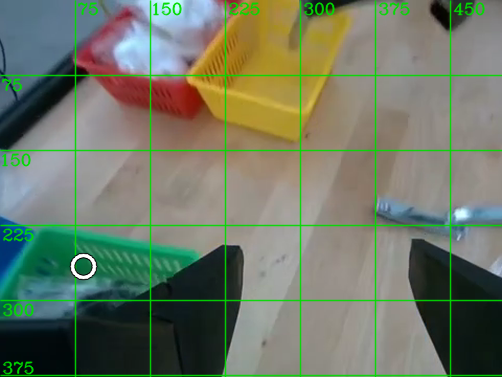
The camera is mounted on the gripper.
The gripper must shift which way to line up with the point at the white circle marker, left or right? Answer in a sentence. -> I'm going with left.
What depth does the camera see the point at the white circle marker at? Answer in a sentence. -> The point at the white circle marker sits about 24 cm away.
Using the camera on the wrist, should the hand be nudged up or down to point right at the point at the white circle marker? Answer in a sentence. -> Move down in the image.
